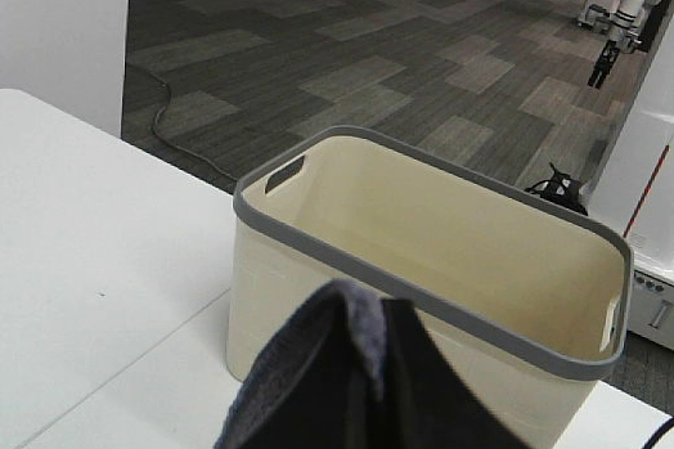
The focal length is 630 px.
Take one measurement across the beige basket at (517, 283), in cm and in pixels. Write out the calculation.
Physical size ≈ 34.3 cm
Edges: (236, 237), (624, 334)
Apparent size = √((624 − 236)² + (334 − 237)²) = 400 px
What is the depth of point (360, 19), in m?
4.663
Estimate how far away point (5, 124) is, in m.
0.985
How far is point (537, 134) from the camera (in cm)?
341.8
